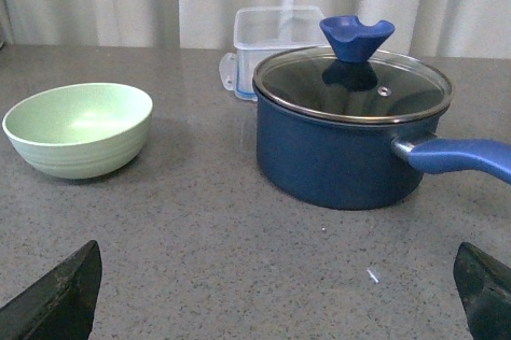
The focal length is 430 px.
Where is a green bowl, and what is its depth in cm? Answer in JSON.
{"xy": [79, 130], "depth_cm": 46.0}
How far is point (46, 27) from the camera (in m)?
0.76
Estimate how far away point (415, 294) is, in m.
0.29
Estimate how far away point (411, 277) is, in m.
0.30
